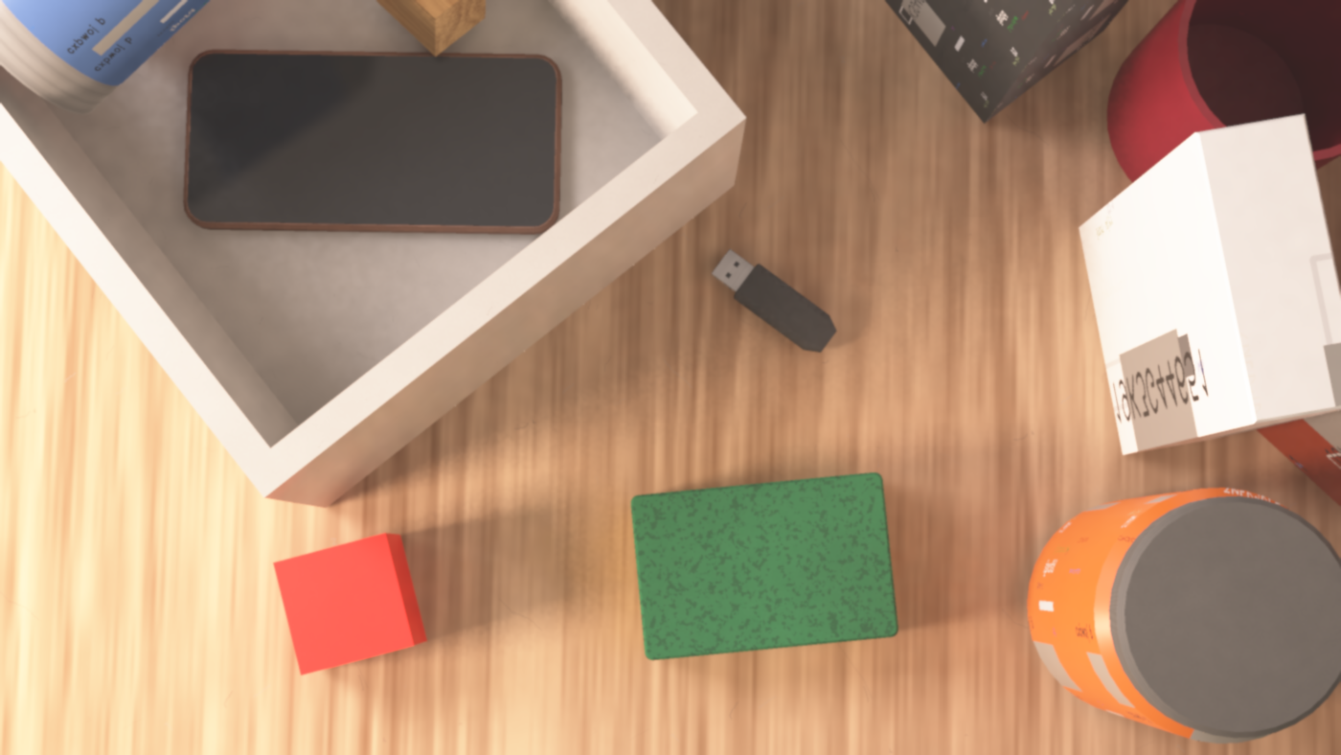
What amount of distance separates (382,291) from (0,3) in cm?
18.4

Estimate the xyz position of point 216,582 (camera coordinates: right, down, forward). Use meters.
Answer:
(-0.173, 0.078, 0.774)

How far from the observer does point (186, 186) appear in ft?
2.548

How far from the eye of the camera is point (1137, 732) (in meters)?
0.769

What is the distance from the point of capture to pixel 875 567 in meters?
0.739

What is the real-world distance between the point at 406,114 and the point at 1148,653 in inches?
13.61

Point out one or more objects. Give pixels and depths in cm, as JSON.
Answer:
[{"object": "plug", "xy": [776, 303], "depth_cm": 77.4}, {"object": "block", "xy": [350, 602], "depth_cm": 73.2}]

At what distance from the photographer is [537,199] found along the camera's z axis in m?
0.776

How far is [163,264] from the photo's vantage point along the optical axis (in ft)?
2.477

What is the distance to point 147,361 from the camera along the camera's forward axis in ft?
2.564

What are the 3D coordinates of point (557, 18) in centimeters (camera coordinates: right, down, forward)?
(-4.4, -14.0, 79.1)

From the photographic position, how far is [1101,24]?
0.758 m

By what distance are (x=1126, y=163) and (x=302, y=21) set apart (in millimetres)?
323

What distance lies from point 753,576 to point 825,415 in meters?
0.077

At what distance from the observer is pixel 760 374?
781 millimetres

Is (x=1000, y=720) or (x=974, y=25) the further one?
(x=1000, y=720)

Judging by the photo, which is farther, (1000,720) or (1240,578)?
(1000,720)

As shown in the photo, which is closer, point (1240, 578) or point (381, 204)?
point (1240, 578)
